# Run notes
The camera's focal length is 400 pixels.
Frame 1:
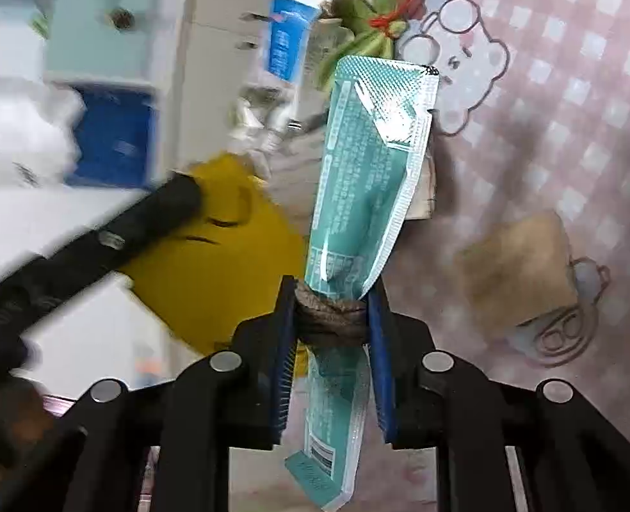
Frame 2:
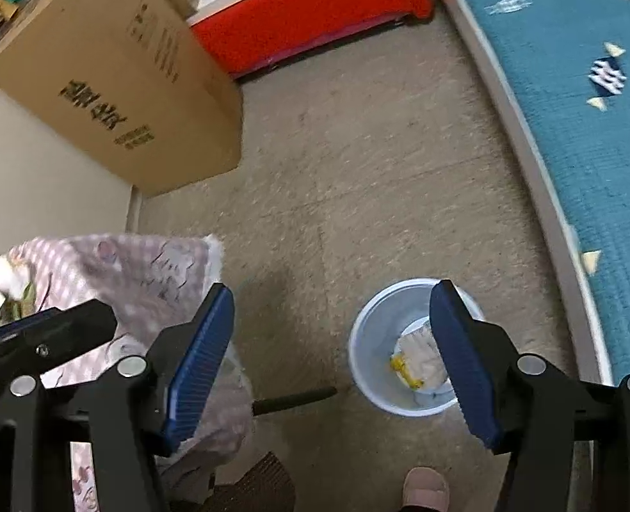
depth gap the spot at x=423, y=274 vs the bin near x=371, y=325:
20.2 cm
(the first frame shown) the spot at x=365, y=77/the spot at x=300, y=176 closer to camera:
the spot at x=365, y=77
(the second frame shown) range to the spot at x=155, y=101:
99.1 cm
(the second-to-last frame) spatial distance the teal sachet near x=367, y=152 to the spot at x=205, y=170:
9.1 cm
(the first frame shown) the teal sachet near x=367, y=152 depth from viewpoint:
10.5 cm
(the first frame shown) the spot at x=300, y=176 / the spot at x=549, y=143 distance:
16.3 cm
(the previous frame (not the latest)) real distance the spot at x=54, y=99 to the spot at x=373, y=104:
89.4 cm
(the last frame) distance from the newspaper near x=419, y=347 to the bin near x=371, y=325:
15.0 cm
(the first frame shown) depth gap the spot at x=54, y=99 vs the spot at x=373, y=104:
59.2 cm
